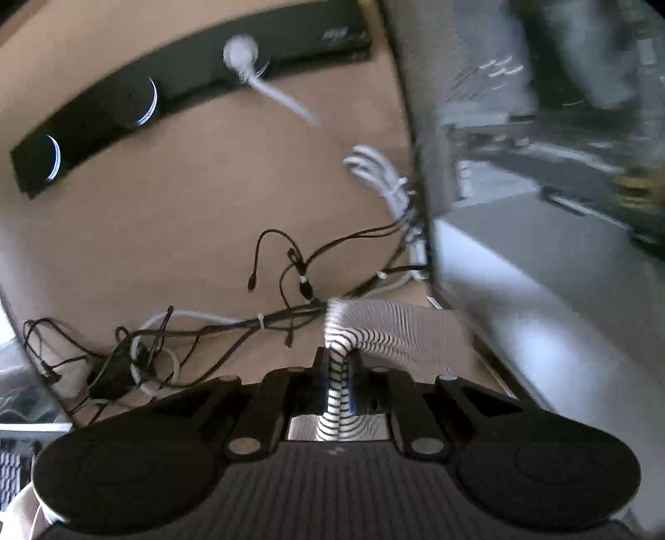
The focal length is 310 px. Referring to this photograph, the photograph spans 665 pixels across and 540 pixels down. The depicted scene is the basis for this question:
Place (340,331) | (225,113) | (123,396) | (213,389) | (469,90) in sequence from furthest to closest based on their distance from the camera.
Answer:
(123,396)
(225,113)
(469,90)
(340,331)
(213,389)

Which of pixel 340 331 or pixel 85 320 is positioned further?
pixel 85 320

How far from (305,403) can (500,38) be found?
0.771ft

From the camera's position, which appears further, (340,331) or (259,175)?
(259,175)

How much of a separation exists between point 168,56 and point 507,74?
0.313 metres

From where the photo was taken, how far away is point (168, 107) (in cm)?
25.2

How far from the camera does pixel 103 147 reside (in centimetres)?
25.3

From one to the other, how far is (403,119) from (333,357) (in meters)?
0.298

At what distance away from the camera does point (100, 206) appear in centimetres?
28.2

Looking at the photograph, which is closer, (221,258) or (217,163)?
(217,163)

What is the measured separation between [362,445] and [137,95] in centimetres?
36.0

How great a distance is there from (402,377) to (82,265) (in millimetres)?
410

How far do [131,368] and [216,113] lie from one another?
319mm

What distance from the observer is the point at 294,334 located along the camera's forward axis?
1.194 ft

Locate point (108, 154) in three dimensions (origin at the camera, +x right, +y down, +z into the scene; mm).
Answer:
(-256, -143, 260)

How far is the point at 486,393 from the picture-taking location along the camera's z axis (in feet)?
0.247

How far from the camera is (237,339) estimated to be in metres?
0.363

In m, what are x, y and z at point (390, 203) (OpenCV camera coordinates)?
(0.062, -0.089, 0.347)

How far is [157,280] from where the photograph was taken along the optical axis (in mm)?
332

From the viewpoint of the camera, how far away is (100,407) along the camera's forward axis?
1.038 ft

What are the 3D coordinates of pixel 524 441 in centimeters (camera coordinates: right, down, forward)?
(4.0, 3.4, 5.1)

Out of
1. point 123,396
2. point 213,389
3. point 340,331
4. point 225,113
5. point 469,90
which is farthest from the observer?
point 123,396

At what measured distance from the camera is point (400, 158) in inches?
13.02
